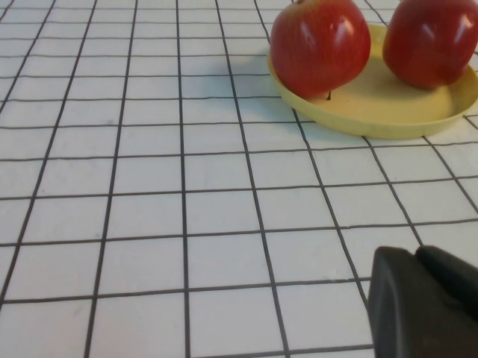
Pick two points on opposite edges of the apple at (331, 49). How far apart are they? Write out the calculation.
True span ≈ 7.8 cm
Edge pixels: (270, 49), (370, 49)
Span in the image = 370 - 270 = 100 px
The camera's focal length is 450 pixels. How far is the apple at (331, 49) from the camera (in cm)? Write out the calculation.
Depth = focal length * true span / span in the image = 450 * 7.8 / 100 = 35.1 cm
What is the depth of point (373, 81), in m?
0.414
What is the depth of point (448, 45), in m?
0.352
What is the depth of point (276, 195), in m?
0.303
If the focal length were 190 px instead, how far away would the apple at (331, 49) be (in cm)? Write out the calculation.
Depth = focal length * true span / span in the image = 190 * 7.8 / 100 = 14.8 cm
